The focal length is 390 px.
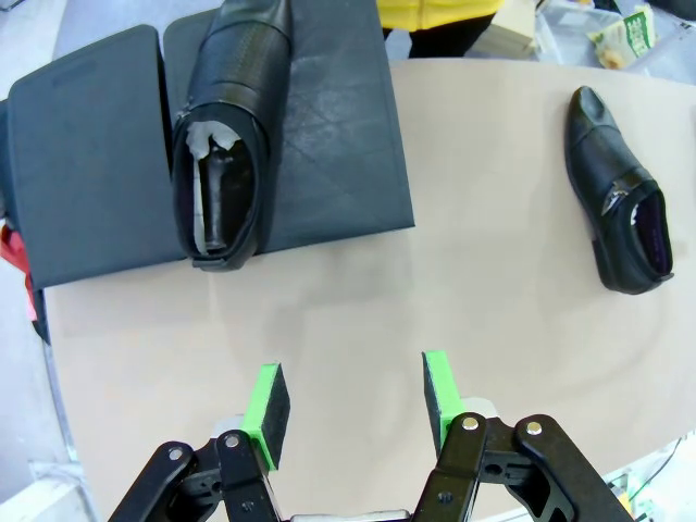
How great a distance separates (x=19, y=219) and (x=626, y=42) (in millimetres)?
2026

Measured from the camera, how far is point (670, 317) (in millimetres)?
447

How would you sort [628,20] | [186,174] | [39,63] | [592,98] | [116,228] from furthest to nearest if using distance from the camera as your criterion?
[39,63] → [628,20] → [592,98] → [116,228] → [186,174]

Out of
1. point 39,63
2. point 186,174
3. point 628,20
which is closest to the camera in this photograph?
point 186,174

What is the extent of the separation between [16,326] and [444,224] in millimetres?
1804

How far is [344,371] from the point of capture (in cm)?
42.8

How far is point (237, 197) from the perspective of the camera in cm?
32.1

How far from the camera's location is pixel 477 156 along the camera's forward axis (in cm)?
44.1

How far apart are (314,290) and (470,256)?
0.588 feet

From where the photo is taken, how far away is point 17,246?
27.95 inches

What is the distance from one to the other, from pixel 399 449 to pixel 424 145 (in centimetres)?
35.5

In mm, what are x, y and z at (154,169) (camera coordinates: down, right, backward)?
(-95, -191, -343)

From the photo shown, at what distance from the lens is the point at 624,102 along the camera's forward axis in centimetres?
45.4

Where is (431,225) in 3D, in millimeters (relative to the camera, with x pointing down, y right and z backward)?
(-47, 88, -436)

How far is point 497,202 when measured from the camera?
440mm

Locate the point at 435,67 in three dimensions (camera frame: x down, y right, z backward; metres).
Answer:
(-0.248, 0.104, -0.443)

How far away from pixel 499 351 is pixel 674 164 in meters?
0.421

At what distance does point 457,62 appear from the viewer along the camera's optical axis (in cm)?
44.4

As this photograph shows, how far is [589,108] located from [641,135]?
12.9cm

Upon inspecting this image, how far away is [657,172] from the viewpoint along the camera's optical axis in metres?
0.452

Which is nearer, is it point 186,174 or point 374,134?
point 186,174

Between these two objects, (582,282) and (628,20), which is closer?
(582,282)

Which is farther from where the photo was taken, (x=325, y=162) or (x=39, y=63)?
(x=39, y=63)
